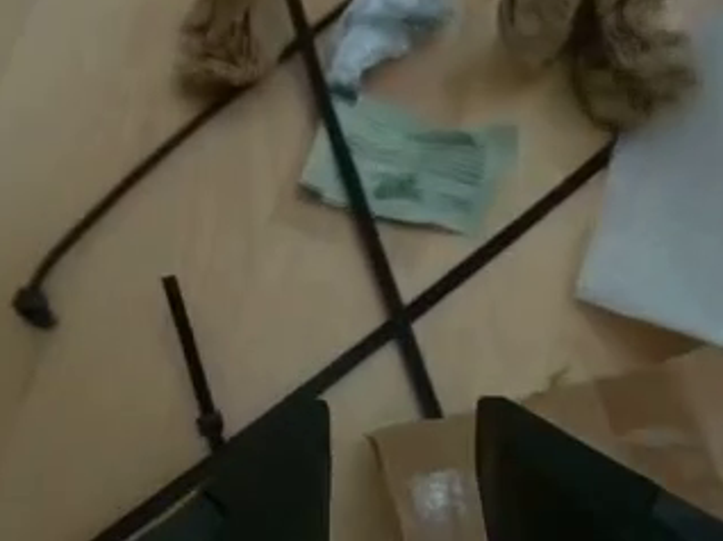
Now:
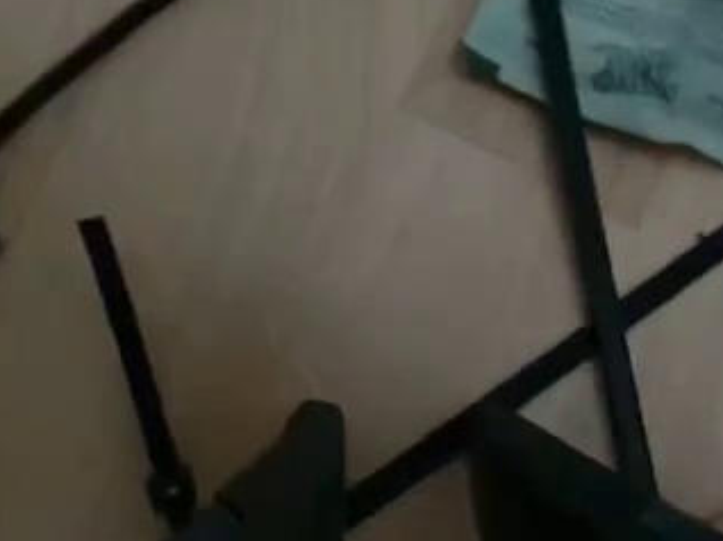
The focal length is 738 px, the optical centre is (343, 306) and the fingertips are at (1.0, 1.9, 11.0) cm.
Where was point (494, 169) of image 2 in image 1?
[326, 248]
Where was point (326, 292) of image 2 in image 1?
[240, 323]
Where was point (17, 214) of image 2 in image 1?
[63, 303]
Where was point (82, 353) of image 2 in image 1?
[109, 373]
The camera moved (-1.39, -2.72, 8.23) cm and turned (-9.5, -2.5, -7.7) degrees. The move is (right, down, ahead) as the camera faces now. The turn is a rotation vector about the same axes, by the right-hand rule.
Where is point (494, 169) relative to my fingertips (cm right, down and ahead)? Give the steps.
Match in image 1: (326, 248)
Lens distortion: small
Corrected for the turn = (326, 248) rotated by (9.5, 2.5, 7.7) degrees = (375, 123)
Disparity in x = 375 - 494 = -119 px
Pixels from centre = 375 - 343 = 32 px
Depth = (focal length · move right - pixels from centre · move ahead) / disparity = (738 · (-1.39) - 32 · 8.23) / (-119) = (-1025.82 - 263.36) / (-119) = -1289.18 / (-119) = 10.8 cm
Right of the camera = (x - centre x) · depth / focal length = (494 - 343) · 10.8 / 738 = 2.2 cm
Down from the camera = (y - centre y) · depth / focal length = (169 - 306) · 10.8 / 738 = -2.0 cm
From the fingertips = (right, down, depth) - fingertips = (2.2, -2.0, 10.8) - (1.0, 1.9, 11.0) = (1.2, -3.9, -0.2) cm
Would closing now pinch that exact spot? no
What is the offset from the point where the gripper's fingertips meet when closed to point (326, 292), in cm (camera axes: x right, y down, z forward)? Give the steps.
Match in image 1: (240, 323)
Lens distortion: small
Corrected for the turn = (240, 323) rotated by (9.5, 2.5, 7.7) degrees = (279, 189)
Disparity in y = 189 - 292 = -103 px
Pixels from centre = 189 - 306 = -117 px
Depth = (focal length · move down - pixels from centre · move ahead) / disparity = (738 · (-2.72) - (-117) · 8.23) / (-103) = (-2007.36 - (-962.91)) / (-103) = -1044.45 / (-103) = 10.1 cm
Right of the camera = (x - centre x) · depth / focal length = (326 - 343) · 10.1 / 738 = -0.2 cm
Down from the camera = (y - centre y) · depth / focal length = (292 - 306) · 10.1 / 738 = -0.2 cm
From the fingertips = (right, down, depth) - fingertips = (-0.2, -0.2, 10.1) - (1.0, 1.9, 11.0) = (-1.2, -2.1, -0.9) cm
Would closing now pinch that exact spot? no
